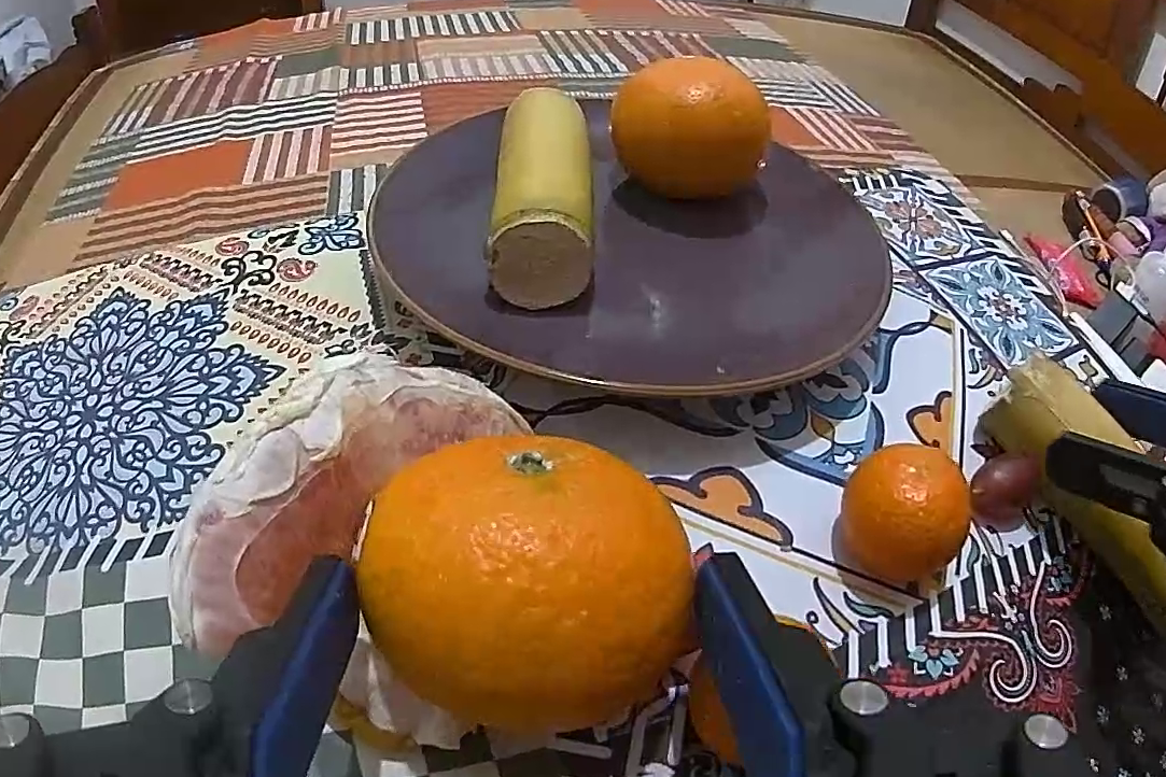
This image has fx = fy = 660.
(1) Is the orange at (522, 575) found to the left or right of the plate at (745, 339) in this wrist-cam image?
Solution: left
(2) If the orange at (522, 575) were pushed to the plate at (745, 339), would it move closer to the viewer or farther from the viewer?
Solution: farther
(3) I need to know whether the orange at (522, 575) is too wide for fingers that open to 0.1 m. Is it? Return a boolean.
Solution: False
